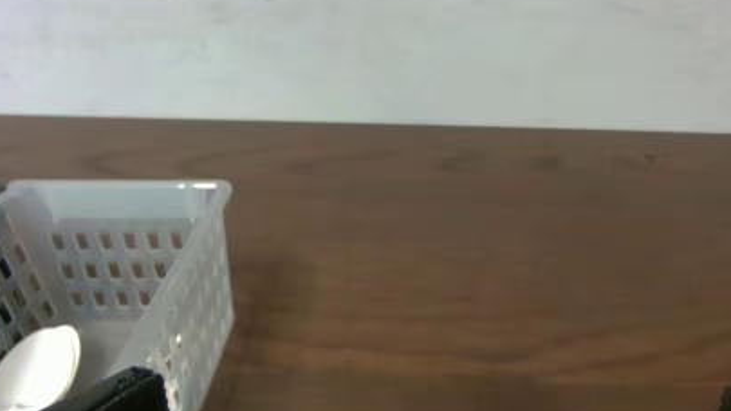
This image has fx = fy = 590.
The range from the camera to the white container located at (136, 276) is 14.2 inches.
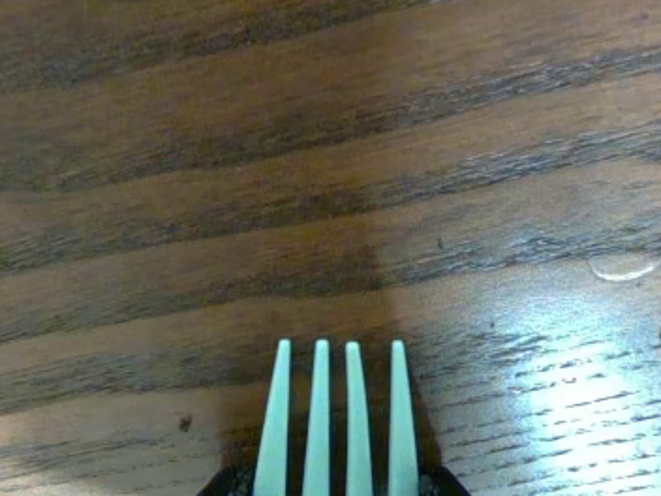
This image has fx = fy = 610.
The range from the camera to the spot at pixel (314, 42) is 2.8 inches.
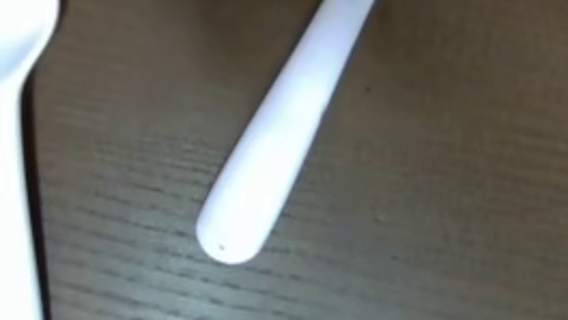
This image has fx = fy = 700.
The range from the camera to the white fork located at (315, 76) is 8.2 inches.
